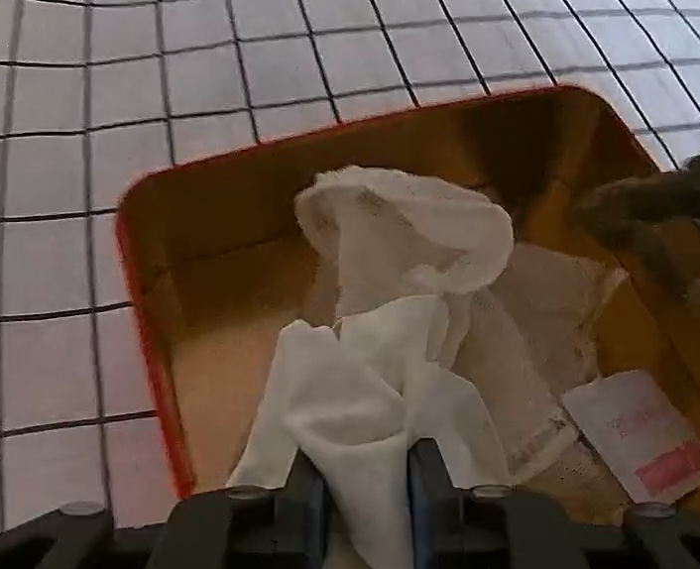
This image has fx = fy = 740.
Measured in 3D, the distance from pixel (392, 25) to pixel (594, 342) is 20.8 centimeters.
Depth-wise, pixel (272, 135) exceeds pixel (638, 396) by 9.5 centimeters.
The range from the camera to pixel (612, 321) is 26.8 centimeters.
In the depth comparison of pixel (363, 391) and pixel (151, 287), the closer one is pixel (363, 391).
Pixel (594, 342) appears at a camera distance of 26.3 centimeters.
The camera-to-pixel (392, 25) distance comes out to 37.8 centimeters.
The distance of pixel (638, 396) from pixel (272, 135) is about 19.4 centimeters.
